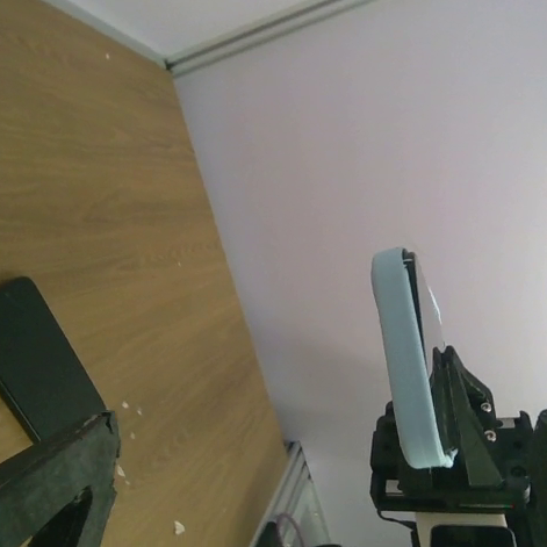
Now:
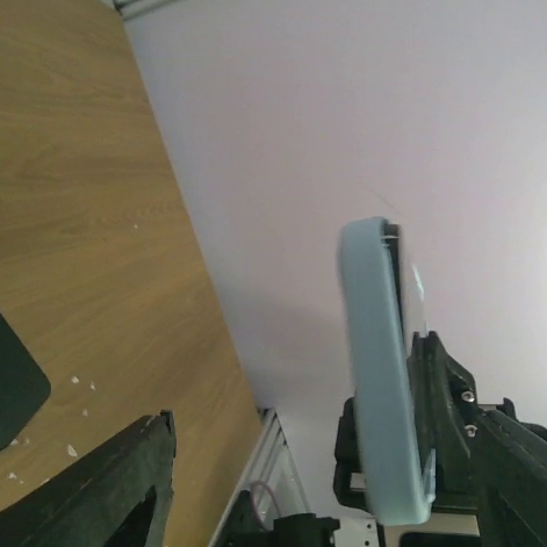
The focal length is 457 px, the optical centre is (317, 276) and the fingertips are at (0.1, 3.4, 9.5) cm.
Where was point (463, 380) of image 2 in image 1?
[481, 392]
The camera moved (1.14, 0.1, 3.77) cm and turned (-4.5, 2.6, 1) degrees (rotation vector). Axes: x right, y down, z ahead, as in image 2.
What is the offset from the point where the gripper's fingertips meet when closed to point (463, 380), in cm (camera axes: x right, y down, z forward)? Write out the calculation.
Match in image 1: (481, 392)
Lens distortion: too large to triangulate
Estimated depth: about 25.4 cm
Right of the camera = (x - centre x) * depth / focal length = (463 - 317) * 25.4 / 457 = 8.1 cm
Down from the camera = (y - centre y) * depth / focal length = (380 - 276) * 25.4 / 457 = 5.8 cm
Offset = (right, down, depth) - fingertips = (8.1, 5.8, 25.4) - (0.1, 3.4, 9.5) = (8.0, 2.4, 15.9) cm
Would closing now pinch that exact spot? no
